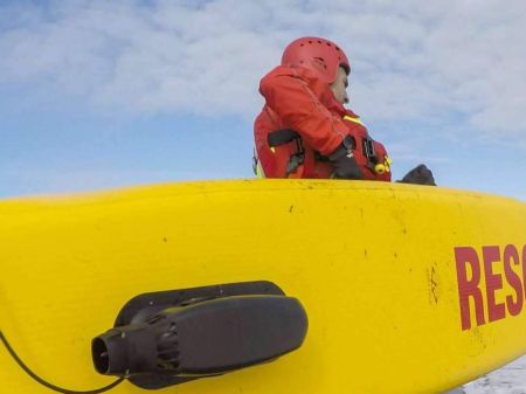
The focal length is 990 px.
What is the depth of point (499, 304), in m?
3.872
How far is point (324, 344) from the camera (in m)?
3.137
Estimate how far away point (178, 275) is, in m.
2.865
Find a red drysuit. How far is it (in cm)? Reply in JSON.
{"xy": [311, 126], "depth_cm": 367.0}
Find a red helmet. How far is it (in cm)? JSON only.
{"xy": [317, 55], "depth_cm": 405.6}
